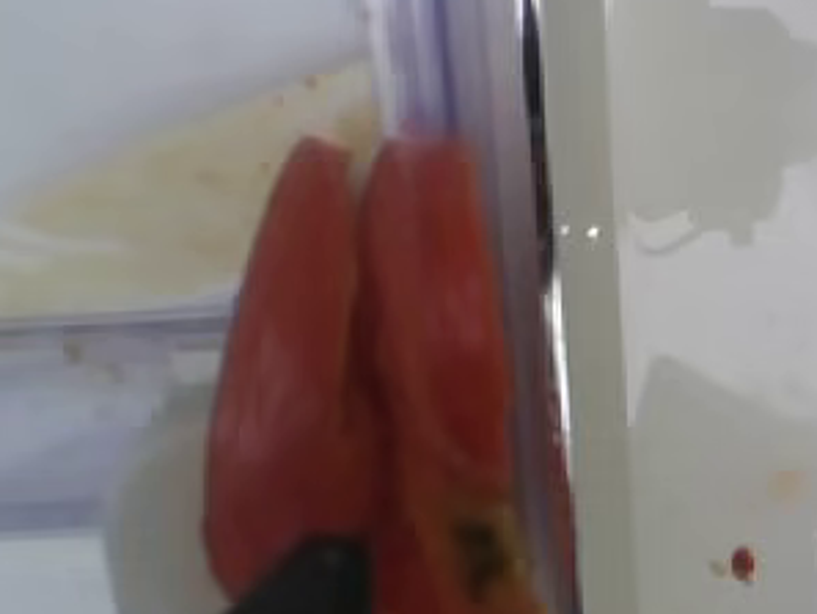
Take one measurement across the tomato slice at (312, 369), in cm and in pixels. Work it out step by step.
Actual span ≈ 1.6 cm
Endpoints: (222, 365), (363, 372)
Span in pixels = √((363 − 222)² + (372 − 365)²) = 141 px
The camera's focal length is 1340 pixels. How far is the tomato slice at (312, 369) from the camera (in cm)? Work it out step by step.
Depth = focal length × actual span ÷ span in pixels = 1340 × 1.6 ÷ 141 = 15.2 cm
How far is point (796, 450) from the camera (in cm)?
20.6
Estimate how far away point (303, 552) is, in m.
0.114
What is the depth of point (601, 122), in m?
0.190
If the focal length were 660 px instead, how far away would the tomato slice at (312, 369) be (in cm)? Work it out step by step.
Depth = focal length × actual span ÷ span in pixels = 660 × 1.6 ÷ 141 = 7.5 cm
